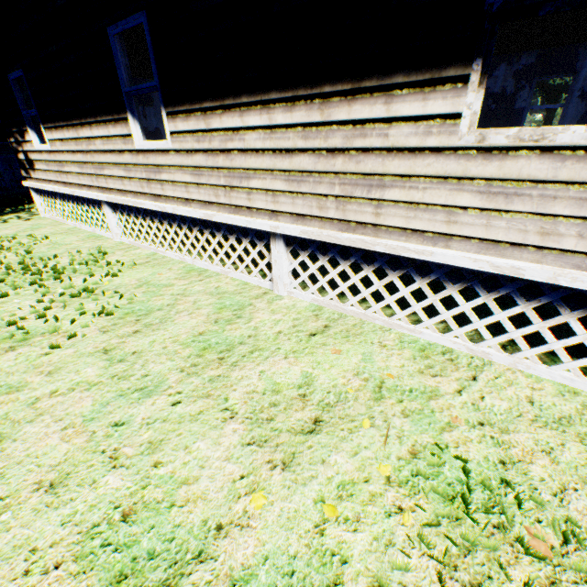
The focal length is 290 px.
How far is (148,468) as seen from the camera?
6.81 ft

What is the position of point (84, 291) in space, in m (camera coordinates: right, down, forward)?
(-3.27, -0.04, 4.59)

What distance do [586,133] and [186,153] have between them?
4.41m

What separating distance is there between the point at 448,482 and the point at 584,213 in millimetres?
2141

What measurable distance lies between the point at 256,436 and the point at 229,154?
340 centimetres

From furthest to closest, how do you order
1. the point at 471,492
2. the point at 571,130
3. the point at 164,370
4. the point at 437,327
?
the point at 437,327 > the point at 164,370 > the point at 571,130 > the point at 471,492

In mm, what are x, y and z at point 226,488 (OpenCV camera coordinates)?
(-446, 1291, 1943)

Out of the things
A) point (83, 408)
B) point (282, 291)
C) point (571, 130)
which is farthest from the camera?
point (282, 291)

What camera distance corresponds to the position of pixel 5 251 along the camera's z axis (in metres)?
6.49

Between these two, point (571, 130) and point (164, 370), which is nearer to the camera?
point (571, 130)

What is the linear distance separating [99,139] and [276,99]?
4.43 metres

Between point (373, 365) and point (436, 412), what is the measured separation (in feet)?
2.28

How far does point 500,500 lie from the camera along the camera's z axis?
6.04 feet

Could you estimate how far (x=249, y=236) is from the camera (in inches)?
172

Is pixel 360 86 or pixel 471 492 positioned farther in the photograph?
pixel 360 86

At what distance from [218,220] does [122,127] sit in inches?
105

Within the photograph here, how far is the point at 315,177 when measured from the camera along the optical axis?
3.29 m

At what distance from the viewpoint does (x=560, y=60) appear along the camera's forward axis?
8.36 m

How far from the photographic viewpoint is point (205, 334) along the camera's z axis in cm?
351

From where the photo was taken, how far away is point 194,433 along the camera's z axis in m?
2.32

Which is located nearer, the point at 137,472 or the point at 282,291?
the point at 137,472

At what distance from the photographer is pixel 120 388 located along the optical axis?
109 inches

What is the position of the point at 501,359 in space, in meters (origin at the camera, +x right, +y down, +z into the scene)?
(2.07, 0.65, 2.92)
